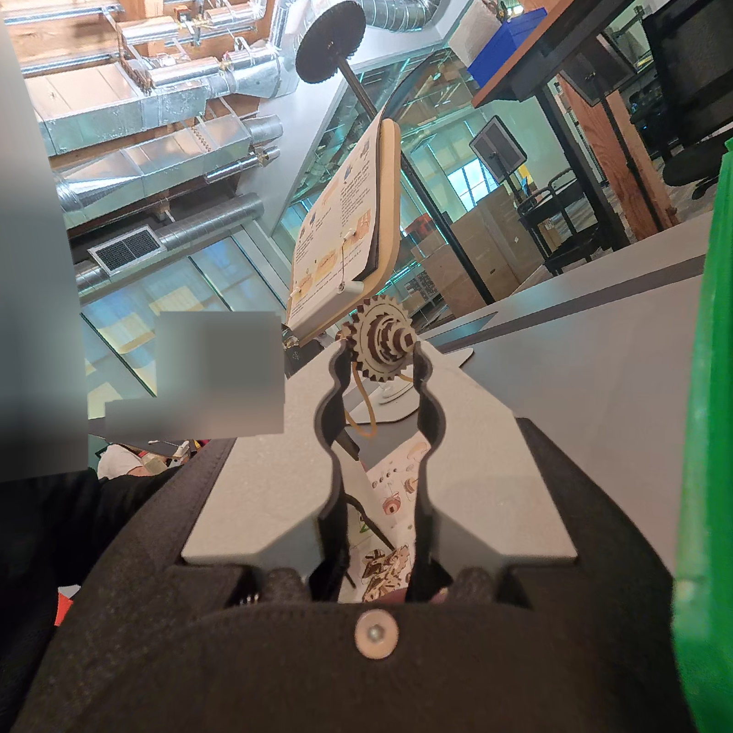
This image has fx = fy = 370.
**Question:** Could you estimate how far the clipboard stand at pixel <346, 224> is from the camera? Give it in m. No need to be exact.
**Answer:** 0.52

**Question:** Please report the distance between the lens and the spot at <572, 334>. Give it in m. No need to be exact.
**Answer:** 0.37

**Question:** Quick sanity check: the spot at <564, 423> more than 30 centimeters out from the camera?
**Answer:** No.

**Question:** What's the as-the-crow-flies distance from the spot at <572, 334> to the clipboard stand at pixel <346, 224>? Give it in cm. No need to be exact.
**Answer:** 33

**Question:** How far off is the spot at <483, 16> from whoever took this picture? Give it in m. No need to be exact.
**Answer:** 1.37

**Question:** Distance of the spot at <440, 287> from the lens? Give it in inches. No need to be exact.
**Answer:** 153

